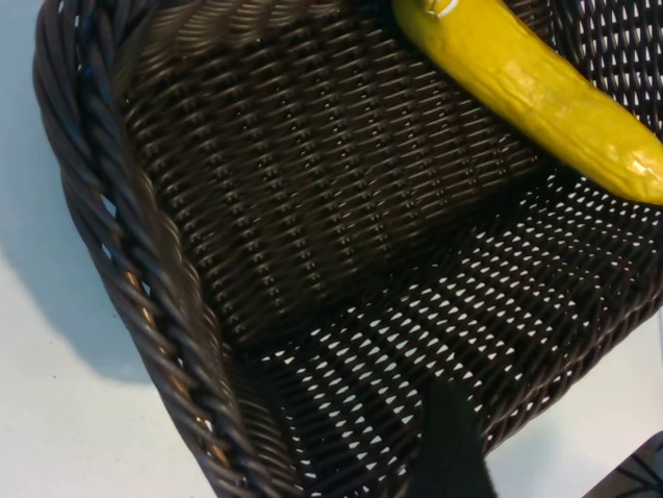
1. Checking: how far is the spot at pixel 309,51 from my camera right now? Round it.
22 centimeters
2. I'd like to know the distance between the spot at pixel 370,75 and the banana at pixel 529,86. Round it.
8 centimeters
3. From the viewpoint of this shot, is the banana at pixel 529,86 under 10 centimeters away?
no
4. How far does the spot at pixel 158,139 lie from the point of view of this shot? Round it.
20 centimeters
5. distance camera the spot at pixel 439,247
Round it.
28 centimeters
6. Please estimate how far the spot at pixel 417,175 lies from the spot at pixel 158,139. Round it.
13 centimeters
